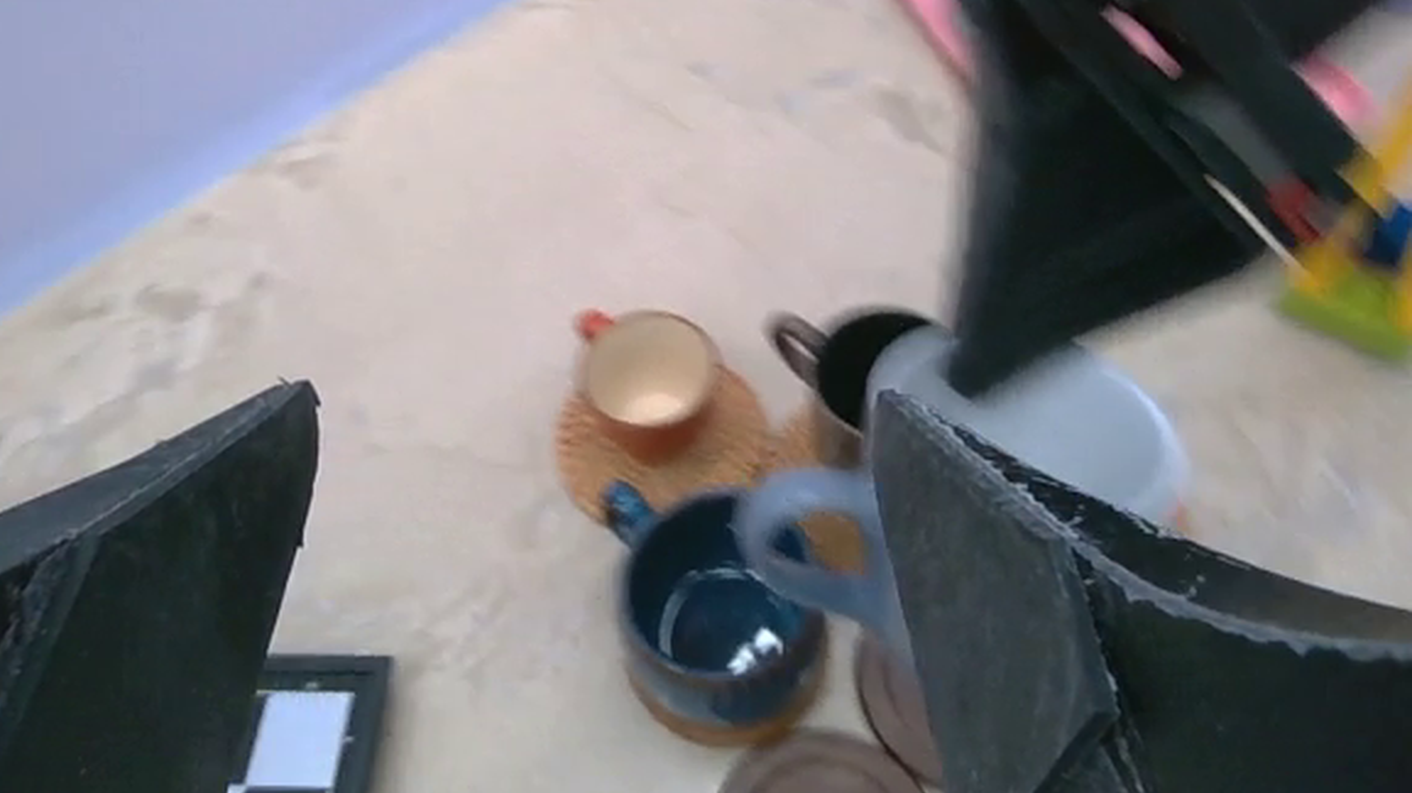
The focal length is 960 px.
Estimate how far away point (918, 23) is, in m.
0.681
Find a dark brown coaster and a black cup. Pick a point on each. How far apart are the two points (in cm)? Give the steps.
Dark brown coaster: at (816, 784), depth ≈ 37.0 cm
Black cup: at (713, 686), depth ≈ 34.2 cm
Offset across the image ≈ 6.7 cm
Depth offset = 37.0 - 34.2 = 2.8 cm
Total distance = √(offset across the image² + depth offset²) = √(6.7² + 2.8²) = 7.3 cm
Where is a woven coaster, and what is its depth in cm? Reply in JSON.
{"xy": [730, 454], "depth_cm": 46.9}
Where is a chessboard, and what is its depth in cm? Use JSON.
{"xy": [312, 750], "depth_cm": 38.2}
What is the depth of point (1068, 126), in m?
0.204
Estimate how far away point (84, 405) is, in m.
0.532
